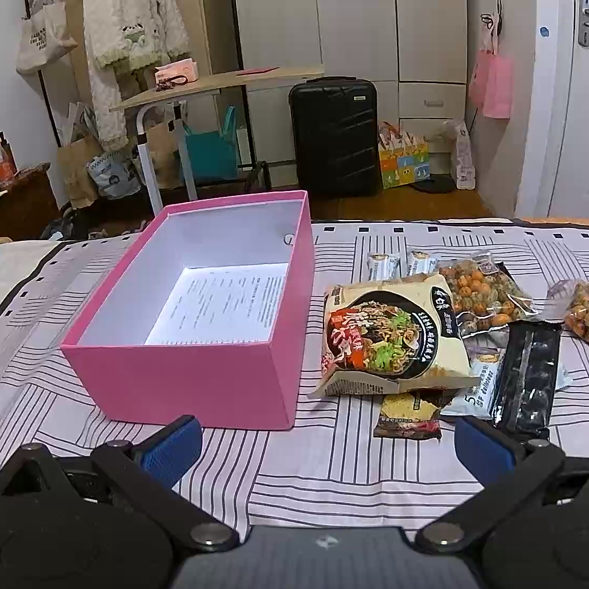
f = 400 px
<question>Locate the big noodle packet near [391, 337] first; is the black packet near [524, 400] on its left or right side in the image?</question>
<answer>right</answer>
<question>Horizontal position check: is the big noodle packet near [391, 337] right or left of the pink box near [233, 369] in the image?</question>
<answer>right</answer>
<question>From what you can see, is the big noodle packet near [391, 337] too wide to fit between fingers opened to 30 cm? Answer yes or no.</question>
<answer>no</answer>
